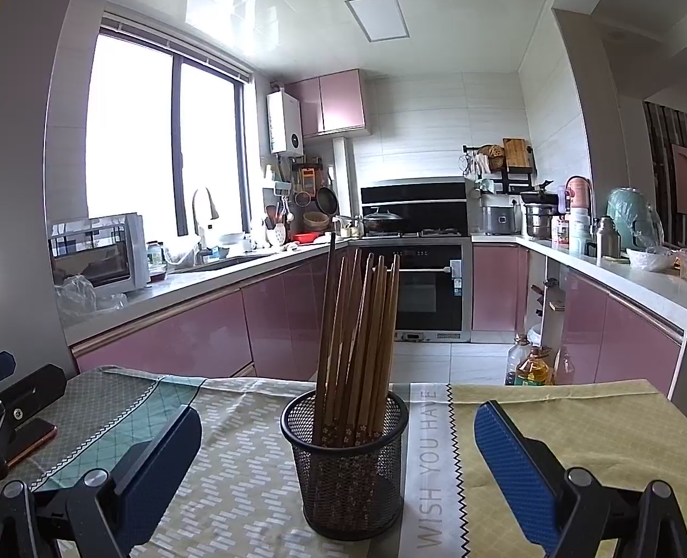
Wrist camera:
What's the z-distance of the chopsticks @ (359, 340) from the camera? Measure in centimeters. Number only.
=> 26.6
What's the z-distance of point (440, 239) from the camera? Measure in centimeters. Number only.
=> 230.8
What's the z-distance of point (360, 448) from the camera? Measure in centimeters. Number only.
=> 18.2
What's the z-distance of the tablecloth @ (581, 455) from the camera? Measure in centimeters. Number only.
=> 23.7
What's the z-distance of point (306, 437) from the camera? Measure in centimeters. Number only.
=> 24.1
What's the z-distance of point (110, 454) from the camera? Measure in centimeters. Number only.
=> 28.8
